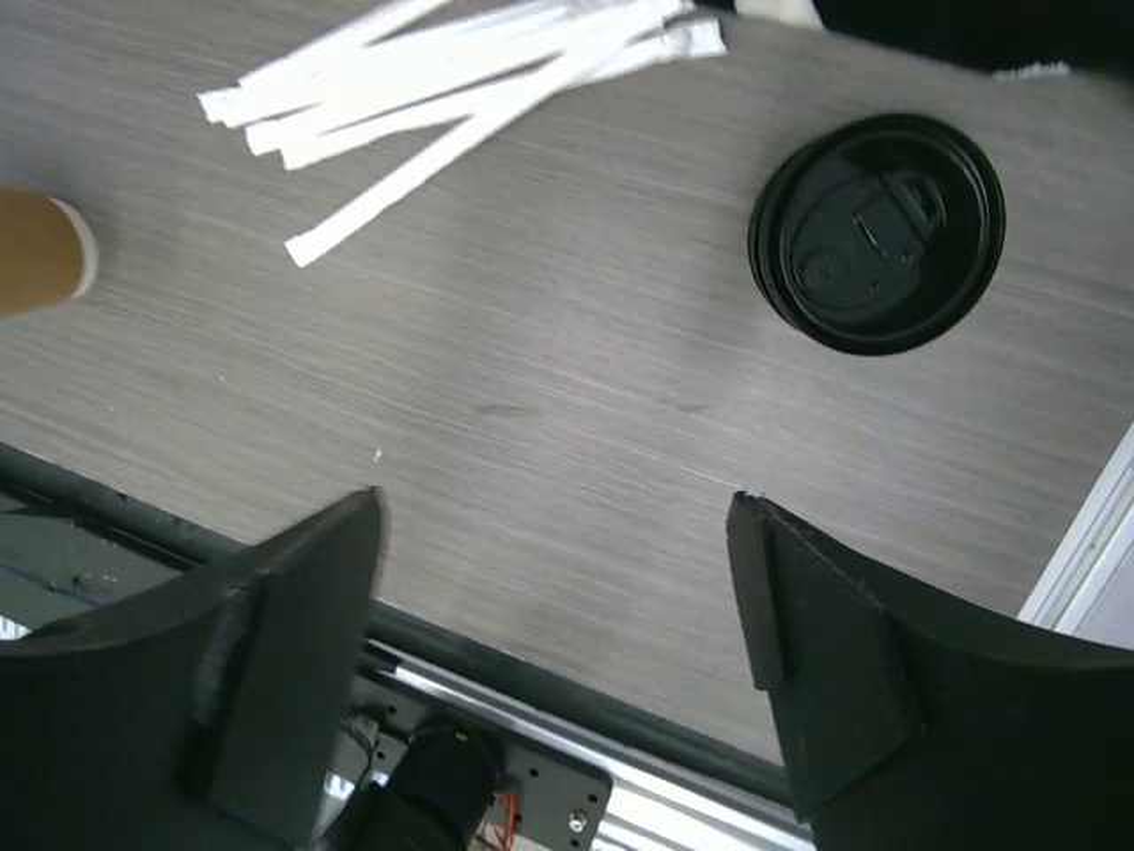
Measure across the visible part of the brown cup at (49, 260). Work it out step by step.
Actual span ≈ 6.6 cm
Opposite edges: (49, 197), (49, 307)
Span in pixels = 307 − 197 = 110 px
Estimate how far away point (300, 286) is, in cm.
39.5
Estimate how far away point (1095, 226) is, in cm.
29.7
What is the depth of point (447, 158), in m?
0.354
